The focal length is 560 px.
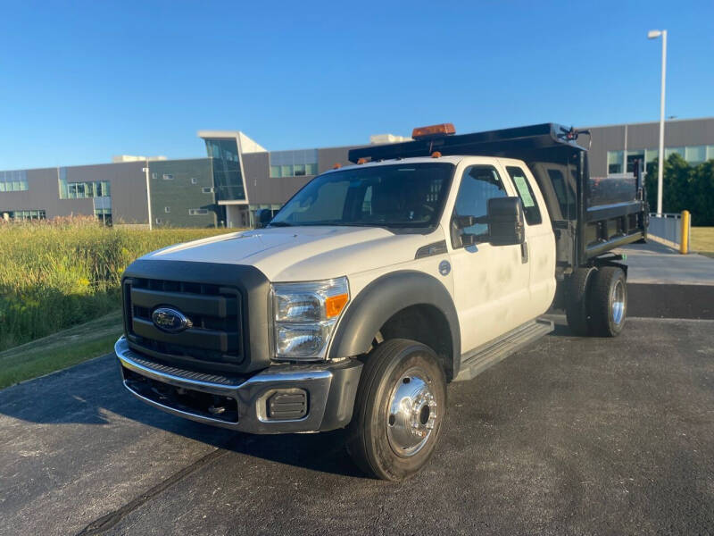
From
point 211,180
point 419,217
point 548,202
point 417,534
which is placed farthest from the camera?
point 211,180

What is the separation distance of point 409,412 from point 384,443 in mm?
264

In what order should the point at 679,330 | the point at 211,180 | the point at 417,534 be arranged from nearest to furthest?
the point at 417,534, the point at 679,330, the point at 211,180

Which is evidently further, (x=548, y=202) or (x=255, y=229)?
(x=548, y=202)

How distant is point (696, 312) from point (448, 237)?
6291 millimetres

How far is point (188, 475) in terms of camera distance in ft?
11.8

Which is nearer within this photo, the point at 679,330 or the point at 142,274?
the point at 142,274

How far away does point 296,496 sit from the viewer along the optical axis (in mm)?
3303

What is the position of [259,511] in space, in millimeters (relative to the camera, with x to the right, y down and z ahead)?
(-546, 1359, 3145)

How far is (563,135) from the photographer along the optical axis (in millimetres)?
5977

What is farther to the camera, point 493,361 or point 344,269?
point 493,361

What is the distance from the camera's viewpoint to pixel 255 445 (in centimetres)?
409

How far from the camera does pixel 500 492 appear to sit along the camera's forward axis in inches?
128

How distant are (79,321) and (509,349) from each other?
330 inches

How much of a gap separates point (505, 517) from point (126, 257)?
37.4 ft

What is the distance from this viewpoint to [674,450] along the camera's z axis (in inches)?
147

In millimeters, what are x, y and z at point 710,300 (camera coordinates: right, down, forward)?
(5850, 538, 9305)

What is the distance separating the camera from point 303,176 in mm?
53812

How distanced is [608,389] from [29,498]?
4516 millimetres

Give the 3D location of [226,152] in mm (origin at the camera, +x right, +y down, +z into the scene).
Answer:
(-12892, -11396, 55500)

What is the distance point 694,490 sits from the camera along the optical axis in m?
3.20

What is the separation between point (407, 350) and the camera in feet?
11.0

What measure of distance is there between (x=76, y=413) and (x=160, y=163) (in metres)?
58.1
